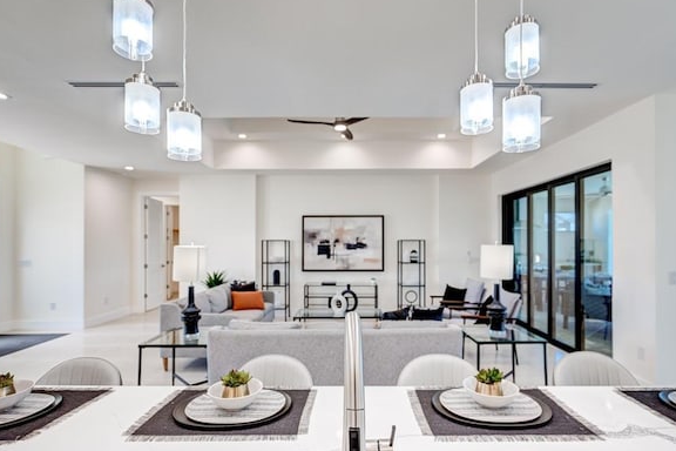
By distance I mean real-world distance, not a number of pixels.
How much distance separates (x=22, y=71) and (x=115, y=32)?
2156mm

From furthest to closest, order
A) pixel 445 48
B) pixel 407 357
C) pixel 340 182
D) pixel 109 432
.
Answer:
pixel 340 182
pixel 407 357
pixel 445 48
pixel 109 432

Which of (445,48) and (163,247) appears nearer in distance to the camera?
(445,48)

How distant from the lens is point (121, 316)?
23.3 feet

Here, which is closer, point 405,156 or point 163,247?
point 405,156

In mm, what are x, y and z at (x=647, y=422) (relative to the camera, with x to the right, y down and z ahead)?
(1057, 672, 1286)

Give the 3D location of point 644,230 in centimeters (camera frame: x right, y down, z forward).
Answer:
(269, 5, 334)

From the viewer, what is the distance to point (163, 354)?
4063 millimetres

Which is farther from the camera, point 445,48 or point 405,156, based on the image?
point 405,156

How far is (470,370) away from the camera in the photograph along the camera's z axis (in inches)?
70.7

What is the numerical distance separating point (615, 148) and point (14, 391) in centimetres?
468

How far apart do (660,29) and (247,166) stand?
17.6 ft

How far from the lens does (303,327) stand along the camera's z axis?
3.45 m

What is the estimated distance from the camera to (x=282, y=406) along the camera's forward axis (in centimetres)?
141

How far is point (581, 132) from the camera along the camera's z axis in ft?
13.9

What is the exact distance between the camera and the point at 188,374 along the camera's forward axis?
4.09 m

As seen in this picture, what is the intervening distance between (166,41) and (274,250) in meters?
4.93

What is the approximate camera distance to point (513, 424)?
125 centimetres

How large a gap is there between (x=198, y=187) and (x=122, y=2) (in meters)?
5.87

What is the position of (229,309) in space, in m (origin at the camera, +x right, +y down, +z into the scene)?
(-1.53, 1.19, 5.47)

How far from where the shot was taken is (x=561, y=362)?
1.91 m

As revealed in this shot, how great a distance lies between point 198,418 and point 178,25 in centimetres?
209

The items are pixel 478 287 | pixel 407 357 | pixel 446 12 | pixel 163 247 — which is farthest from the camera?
pixel 163 247
